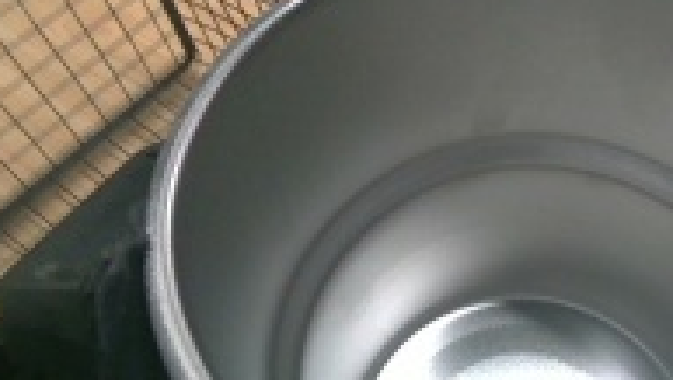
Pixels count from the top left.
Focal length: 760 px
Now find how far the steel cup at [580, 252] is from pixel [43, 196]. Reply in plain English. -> The distance is about 0.255 m.
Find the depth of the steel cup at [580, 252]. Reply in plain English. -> About 0.117 m.
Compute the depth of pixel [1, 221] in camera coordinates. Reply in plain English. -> I'd say 0.315 m.
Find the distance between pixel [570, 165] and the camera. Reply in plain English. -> Pixel [570, 165] sits about 0.110 m away.
